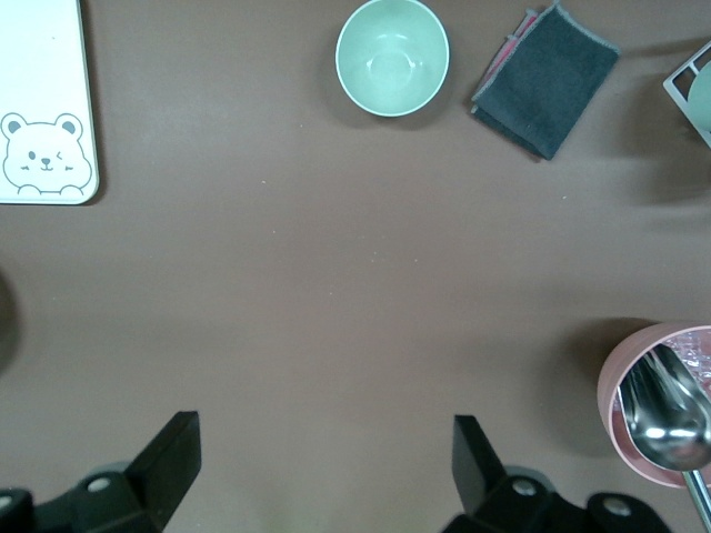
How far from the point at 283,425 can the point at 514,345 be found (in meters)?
0.333

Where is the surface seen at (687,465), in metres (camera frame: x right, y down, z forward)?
(0.372, 0.224, 0.483)

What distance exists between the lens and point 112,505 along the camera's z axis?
98 mm

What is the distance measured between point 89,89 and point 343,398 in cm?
50.8

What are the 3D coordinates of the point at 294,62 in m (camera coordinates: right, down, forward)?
(-0.075, -0.242, 0.504)

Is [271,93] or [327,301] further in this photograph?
[327,301]

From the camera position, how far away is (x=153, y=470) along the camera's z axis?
11.6 cm

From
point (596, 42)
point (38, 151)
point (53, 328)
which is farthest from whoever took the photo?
point (53, 328)

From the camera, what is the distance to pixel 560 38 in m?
0.469

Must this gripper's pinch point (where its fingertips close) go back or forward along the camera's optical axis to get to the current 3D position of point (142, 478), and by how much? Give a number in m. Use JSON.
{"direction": "back", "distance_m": 0.051}

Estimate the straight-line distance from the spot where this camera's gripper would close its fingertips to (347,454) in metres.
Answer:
0.484

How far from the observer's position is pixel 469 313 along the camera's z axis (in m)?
0.554

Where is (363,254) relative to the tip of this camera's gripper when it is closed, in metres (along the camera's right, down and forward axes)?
(0.018, -0.077, 0.381)

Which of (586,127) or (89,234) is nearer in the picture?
(586,127)

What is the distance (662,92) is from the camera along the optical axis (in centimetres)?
48.9

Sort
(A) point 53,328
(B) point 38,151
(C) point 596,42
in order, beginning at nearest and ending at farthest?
(C) point 596,42, (B) point 38,151, (A) point 53,328

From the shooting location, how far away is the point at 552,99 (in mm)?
480

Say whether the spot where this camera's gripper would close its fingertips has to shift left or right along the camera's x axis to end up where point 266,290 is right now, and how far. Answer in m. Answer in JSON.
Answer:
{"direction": "left", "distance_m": 0.109}

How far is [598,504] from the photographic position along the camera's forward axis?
97mm

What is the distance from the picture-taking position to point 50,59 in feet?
1.692

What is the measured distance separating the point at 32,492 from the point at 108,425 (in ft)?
0.562

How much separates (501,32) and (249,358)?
508 millimetres

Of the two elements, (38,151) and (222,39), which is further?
(38,151)

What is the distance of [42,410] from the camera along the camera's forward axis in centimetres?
61.5

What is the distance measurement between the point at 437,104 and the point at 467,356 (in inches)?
12.57

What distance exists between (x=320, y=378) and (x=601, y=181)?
0.432m

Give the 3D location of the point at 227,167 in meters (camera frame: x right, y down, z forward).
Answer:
(-0.163, -0.126, 0.532)
